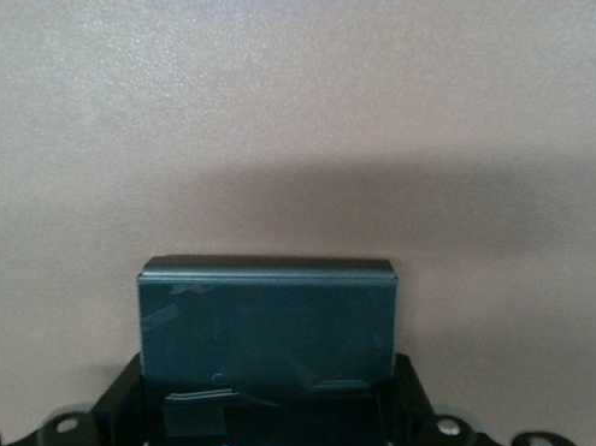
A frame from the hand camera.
### How far is the phone at (269,328) from me, looking through this camera?
a: 12.7 cm
b: 86.1 cm
c: 24.0 cm
d: 45.5 cm
a

### What's the camera depth reading for the surface at (506,328)?
a: 14.5 cm
b: 10.0 cm
a

### If I'm looking through this camera, how far away is the surface at (94,316)?
a: 14.7 cm
b: 22.7 cm
c: 35.0 cm
a

### Find the distance between the surface at (524,245) and the camera.
a: 57.6 cm
b: 6.9 cm
c: 28.4 cm
d: 14.0 cm
d

### i need the depth for the surface at (334,279)
a: 24.8 cm
b: 49.6 cm
c: 99.1 cm
d: 12.4 cm
d

### Range to the surface at (33,177)?
a: 14.0 cm
b: 21.9 cm
a

